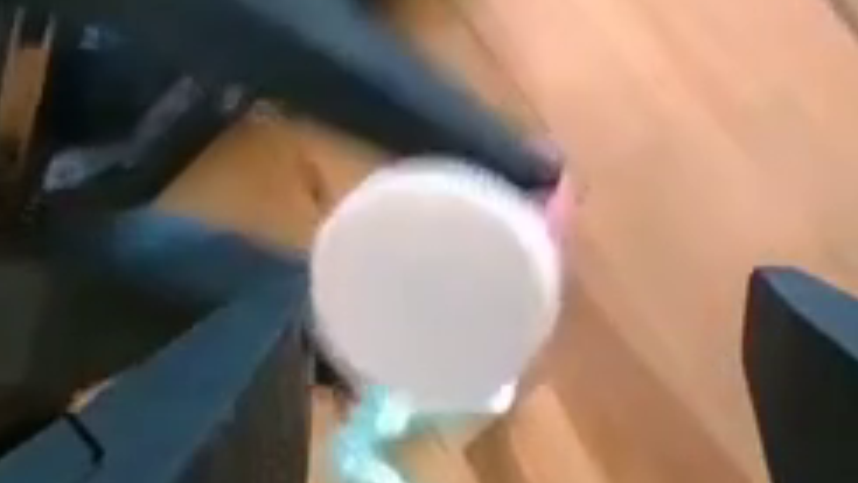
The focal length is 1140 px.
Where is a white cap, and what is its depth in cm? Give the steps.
Location: (436, 271)
Edge pixels: (436, 162), (436, 407)
Size in pixels = 407 - 162 = 245 px
True size ≈ 2.8 cm
Distance = focal length · true size / size in pixels = 1140 · 2.8 / 245 = 13.0 cm
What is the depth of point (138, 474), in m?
0.07
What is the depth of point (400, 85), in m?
0.14
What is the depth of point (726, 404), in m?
0.37
